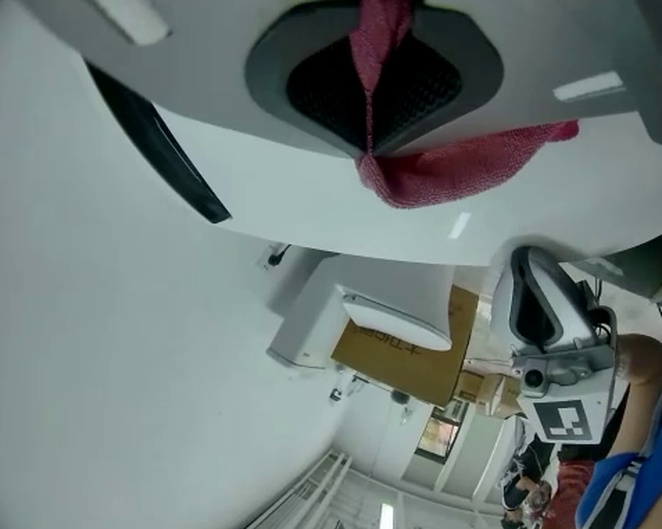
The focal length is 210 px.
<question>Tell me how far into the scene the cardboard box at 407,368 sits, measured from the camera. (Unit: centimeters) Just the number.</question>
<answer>94.7</answer>
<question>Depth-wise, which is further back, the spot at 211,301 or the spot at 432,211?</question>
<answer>spot at 211,301</answer>
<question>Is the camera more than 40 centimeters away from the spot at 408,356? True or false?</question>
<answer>True</answer>
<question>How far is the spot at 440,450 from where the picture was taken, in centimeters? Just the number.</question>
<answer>296.4</answer>
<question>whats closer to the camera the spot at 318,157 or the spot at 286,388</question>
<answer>spot at 318,157</answer>
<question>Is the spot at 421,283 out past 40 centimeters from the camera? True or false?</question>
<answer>True</answer>
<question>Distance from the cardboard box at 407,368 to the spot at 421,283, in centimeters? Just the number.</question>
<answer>52.8</answer>
